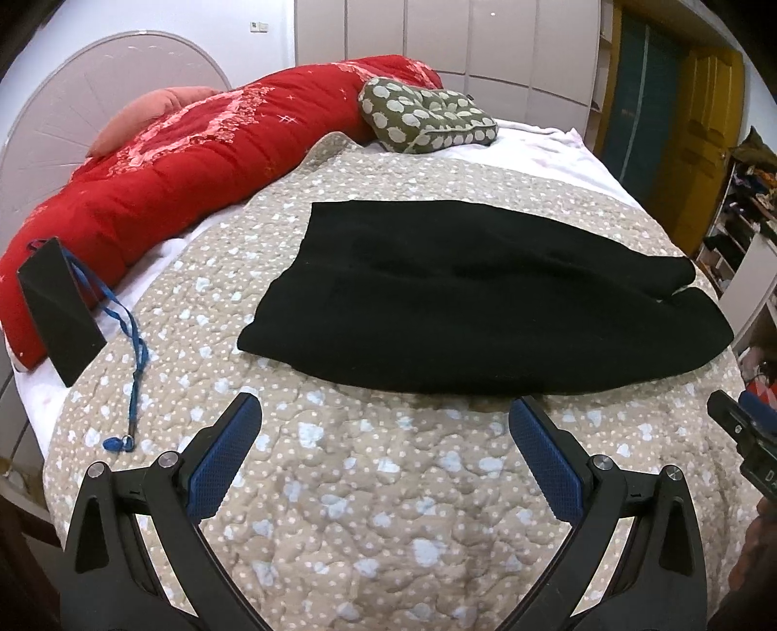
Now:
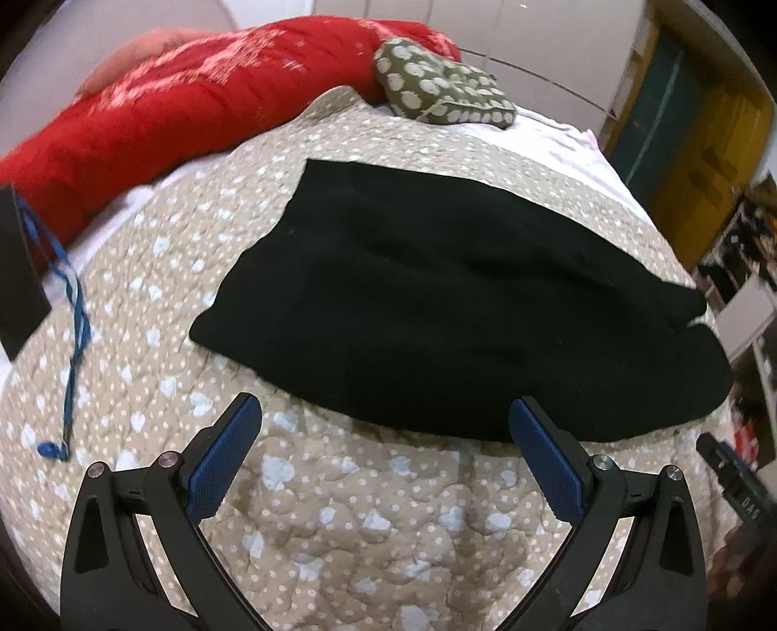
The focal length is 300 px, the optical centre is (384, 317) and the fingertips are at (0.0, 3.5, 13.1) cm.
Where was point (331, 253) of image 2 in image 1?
[343, 276]
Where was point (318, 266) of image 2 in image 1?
[329, 285]
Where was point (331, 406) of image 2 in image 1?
[349, 382]
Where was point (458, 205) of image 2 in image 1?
[445, 223]
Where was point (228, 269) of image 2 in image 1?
[261, 296]
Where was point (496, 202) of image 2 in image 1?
[477, 216]
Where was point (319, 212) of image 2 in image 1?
[329, 245]
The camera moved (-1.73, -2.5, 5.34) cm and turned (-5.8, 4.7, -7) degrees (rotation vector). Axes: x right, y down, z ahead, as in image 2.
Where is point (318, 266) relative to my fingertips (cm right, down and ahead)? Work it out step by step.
In image 1: (329, 285)
Lens distortion: small
Corrected for the turn = (329, 285) rotated by (5.8, -4.7, 7) degrees = (308, 245)
Disparity in y = 245 - 266 = -21 px
Pixels from centre = 245 - 317 = -72 px
Depth = (focal length · move down - pixels from centre · move ahead) / disparity = (300 · (-2.5) - (-72) · 5.34) / (-21) = (-750 - (-384.48)) / (-21) = -365.52 / (-21) = 17.4 cm
Right of the camera ≈ -3.9 cm
Down from the camera ≈ -3.1 cm
Offset = (right, down, depth) - fingertips = (-3.9, -3.1, 17.4) - (0.0, 3.5, 13.1) = (-3.9, -6.6, 4.3) cm
Between the fingers? no
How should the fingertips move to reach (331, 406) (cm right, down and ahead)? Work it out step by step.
In image 1: (349, 382)
Lens distortion: small
Corrected for the turn = (349, 382) rotated by (5.8, -4.7, 7) degrees = (319, 345)
Disparity in y = 345 - 406 = -61 px
Pixels from centre = 345 - 317 = 28 px
Depth = (focal length · move down - pixels from centre · move ahead) / disparity = (300 · (-2.5) - 28 · 5.34) / (-61) = (-750 - 149.52) / (-61) = -899.52 / (-61) = 14.7 cm
Right of the camera ≈ -2.7 cm
Down from the camera ≈ 4.6 cm
Offset = (right, down, depth) - fingertips = (-2.7, 4.6, 14.7) - (0.0, 3.5, 13.1) = (-2.7, 1.1, 1.6) cm
Between the fingers? maybe
